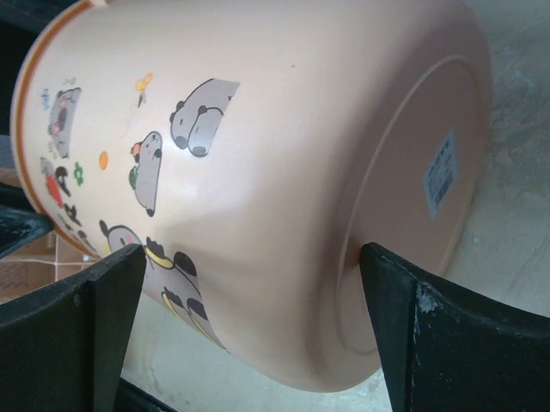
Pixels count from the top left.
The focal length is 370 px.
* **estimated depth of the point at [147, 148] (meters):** 0.143
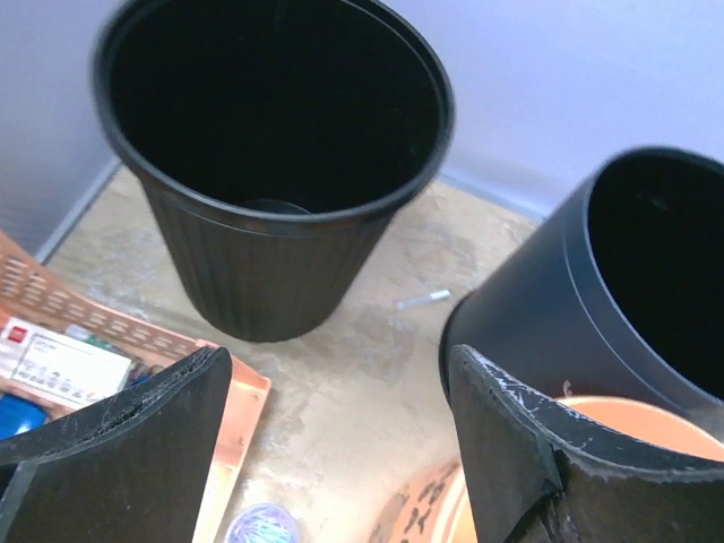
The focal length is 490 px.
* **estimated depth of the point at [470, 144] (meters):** 0.638
